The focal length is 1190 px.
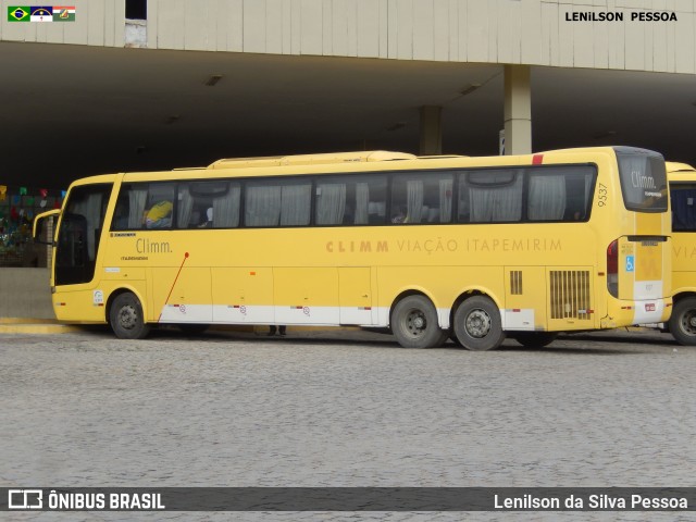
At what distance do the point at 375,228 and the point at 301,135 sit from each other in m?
18.8

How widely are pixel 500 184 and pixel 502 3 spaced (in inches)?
245

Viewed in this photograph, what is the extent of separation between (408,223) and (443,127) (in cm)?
1657

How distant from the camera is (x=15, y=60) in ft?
82.3

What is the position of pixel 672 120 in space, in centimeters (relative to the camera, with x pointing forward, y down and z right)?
(3541, -419, 965)

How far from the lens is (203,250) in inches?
892

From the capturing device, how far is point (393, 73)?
2664 cm

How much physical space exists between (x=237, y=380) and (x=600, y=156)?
7737mm

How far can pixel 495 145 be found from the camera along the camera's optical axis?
42656 mm

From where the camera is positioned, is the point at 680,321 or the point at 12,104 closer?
the point at 680,321

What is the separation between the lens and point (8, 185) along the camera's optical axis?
61.2 m

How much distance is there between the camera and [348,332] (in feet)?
88.6

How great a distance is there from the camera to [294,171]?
21.9 m

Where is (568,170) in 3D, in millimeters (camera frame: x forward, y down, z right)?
(19344, -1475, 3577)

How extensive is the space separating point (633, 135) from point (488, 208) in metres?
21.2

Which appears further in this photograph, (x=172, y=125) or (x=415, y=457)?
(x=172, y=125)

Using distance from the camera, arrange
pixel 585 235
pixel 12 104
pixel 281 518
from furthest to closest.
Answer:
pixel 12 104, pixel 585 235, pixel 281 518

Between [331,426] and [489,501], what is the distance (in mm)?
3351

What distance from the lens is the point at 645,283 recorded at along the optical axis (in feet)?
62.6

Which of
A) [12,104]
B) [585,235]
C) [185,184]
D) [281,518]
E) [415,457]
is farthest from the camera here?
[12,104]

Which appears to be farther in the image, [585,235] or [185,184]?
[185,184]

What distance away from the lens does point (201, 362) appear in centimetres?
1698

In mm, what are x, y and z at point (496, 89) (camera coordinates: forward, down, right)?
(28969, -4166, 3611)
